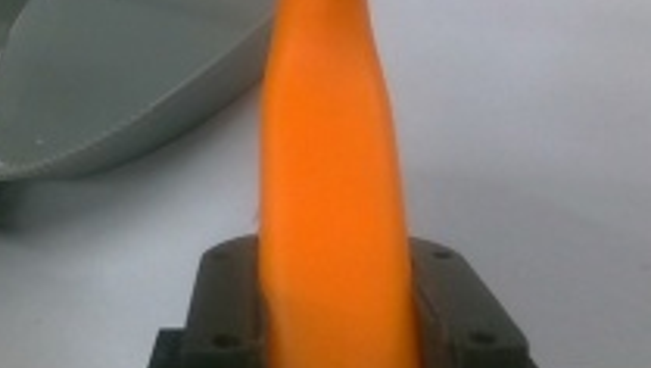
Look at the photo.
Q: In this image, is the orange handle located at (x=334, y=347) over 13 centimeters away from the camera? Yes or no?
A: No.
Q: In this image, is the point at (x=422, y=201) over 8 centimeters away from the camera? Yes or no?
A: Yes.
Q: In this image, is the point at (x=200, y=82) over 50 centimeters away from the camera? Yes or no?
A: No.
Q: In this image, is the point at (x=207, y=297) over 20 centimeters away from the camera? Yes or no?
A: No.
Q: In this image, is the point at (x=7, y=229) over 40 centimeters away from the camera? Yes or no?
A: No.
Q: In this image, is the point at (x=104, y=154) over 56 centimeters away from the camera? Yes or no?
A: No.
